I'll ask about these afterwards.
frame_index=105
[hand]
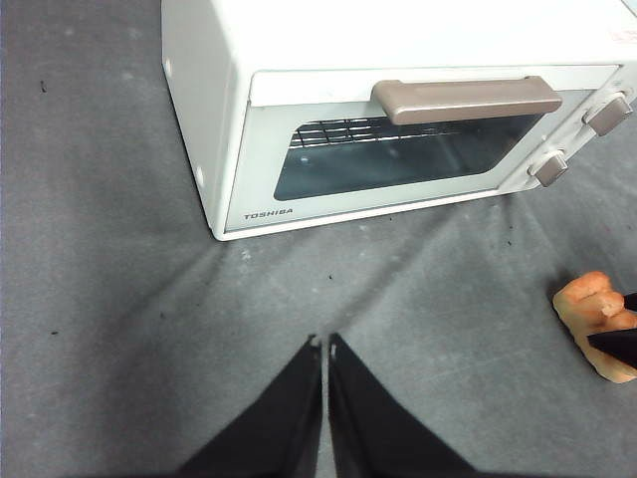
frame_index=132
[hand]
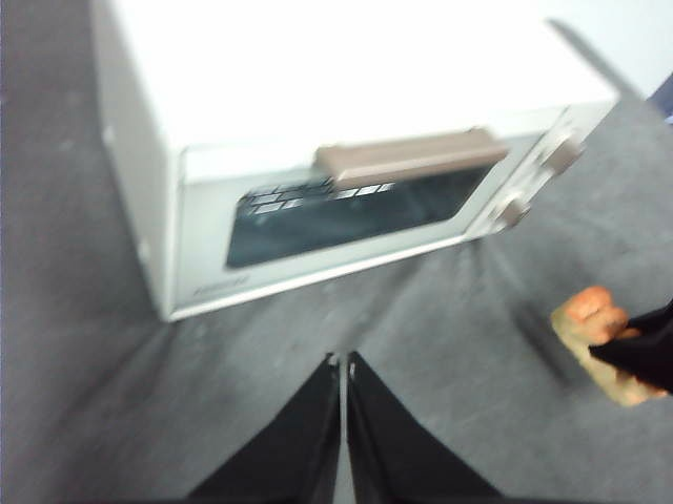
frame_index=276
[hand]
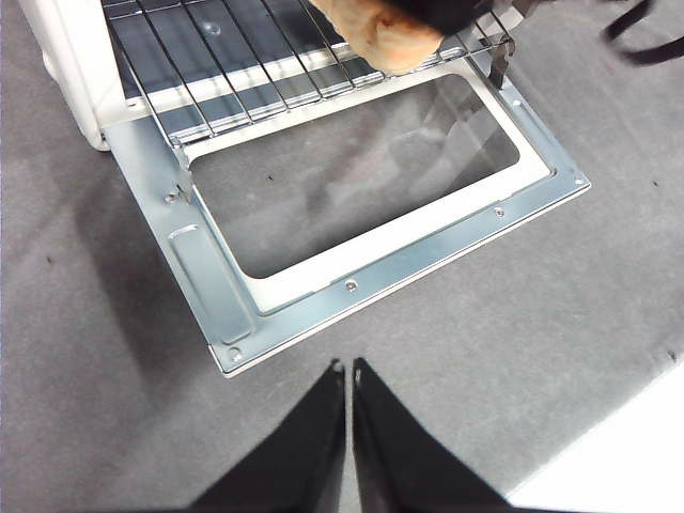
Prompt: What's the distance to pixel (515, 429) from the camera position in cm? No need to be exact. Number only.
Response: 32

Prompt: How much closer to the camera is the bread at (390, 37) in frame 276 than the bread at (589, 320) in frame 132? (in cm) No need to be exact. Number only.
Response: 18

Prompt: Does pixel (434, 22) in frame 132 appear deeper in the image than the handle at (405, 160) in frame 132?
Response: yes

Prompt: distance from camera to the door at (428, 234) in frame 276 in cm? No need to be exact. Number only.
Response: 31

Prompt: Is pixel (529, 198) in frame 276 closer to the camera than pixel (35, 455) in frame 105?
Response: no

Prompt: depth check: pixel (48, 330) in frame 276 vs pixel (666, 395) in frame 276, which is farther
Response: pixel (666, 395) in frame 276

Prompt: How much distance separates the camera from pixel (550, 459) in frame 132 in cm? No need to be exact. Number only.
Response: 41

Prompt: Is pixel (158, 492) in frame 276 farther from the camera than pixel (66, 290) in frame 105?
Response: no

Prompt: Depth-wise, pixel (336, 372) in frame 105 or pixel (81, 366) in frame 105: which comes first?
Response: pixel (336, 372) in frame 105

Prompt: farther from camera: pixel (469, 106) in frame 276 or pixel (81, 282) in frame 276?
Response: pixel (469, 106) in frame 276

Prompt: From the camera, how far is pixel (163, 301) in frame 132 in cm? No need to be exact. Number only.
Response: 34

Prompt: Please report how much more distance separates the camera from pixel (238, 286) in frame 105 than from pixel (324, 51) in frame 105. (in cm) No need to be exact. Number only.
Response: 14

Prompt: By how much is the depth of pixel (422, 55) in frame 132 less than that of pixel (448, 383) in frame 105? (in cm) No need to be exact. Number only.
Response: 5

